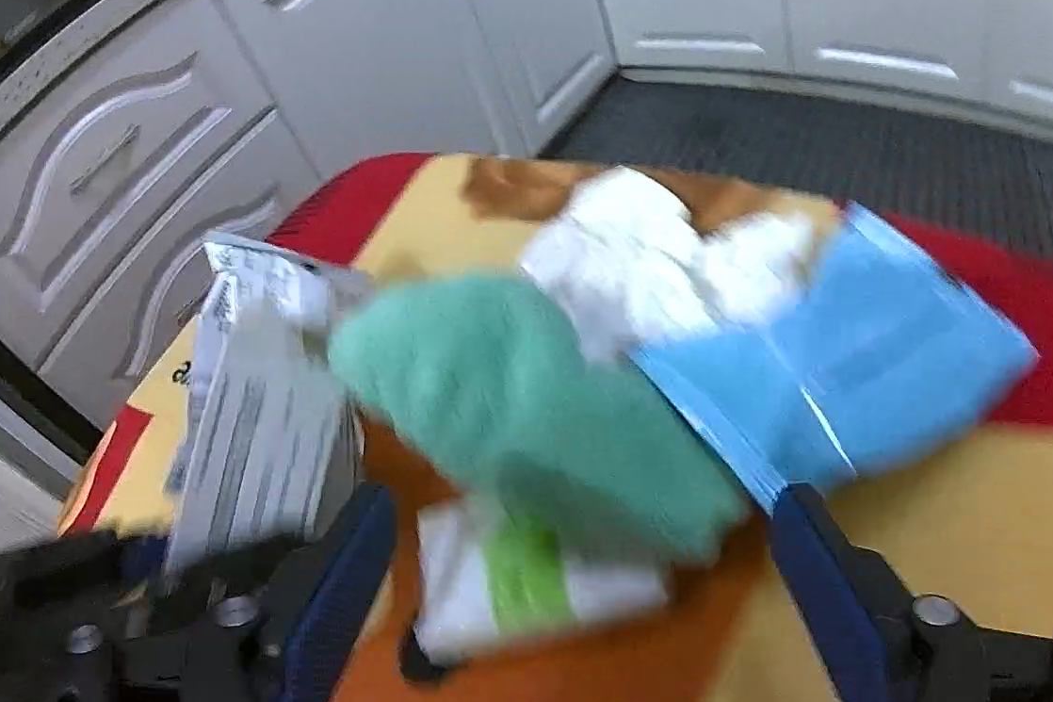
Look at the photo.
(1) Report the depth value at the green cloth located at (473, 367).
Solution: Looks like 0.155 metres.
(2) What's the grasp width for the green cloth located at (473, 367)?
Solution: About 0.048 metres, judging by the image.
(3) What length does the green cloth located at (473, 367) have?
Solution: Looks like 0.121 metres.
